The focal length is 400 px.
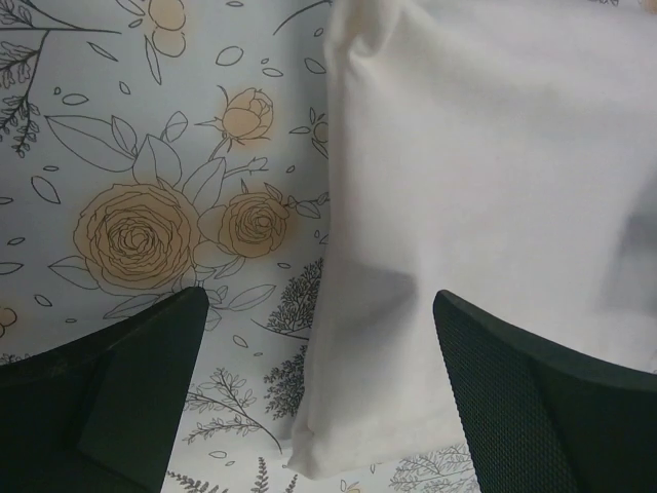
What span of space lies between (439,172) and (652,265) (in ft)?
0.59

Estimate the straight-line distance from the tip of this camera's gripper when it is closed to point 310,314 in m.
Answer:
0.03

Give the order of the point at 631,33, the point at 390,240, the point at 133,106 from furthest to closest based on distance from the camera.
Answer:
the point at 631,33
the point at 390,240
the point at 133,106

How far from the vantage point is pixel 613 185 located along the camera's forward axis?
21.1 cm

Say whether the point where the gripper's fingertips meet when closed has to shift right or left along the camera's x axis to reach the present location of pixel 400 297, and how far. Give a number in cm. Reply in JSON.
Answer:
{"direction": "right", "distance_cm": 3.4}

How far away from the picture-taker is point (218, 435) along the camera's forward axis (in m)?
0.18

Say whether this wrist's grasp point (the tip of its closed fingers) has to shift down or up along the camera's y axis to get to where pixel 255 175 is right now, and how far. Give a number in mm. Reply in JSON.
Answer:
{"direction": "up", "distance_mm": 46}

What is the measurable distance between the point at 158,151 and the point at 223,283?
5.4 cm

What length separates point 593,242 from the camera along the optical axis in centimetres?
21.9

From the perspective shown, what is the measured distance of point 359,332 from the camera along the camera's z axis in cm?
16.2

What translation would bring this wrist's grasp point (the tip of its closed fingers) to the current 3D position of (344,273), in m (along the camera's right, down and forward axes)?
(0.010, -0.009, 0.004)

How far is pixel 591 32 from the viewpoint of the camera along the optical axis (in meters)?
0.17

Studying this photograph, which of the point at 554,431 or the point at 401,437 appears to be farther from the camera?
the point at 401,437

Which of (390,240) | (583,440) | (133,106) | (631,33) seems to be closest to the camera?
(583,440)

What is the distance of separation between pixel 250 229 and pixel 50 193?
0.07 m

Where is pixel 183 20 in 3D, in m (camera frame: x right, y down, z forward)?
(-0.042, -0.070, 0.122)

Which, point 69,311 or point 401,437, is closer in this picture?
point 69,311

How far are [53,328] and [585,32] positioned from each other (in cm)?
24.0

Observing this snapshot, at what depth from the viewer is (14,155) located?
0.377ft

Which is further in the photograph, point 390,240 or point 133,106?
point 390,240

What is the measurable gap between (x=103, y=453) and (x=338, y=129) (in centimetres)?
11.3

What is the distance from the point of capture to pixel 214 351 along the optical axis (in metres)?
0.17

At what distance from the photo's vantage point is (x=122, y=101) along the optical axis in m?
0.12

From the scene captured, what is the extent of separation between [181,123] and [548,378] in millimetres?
123

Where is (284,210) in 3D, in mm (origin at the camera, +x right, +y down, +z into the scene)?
(-14, -16, 158)

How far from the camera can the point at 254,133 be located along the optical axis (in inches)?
5.61

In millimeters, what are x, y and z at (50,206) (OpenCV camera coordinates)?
(-83, -13, 123)
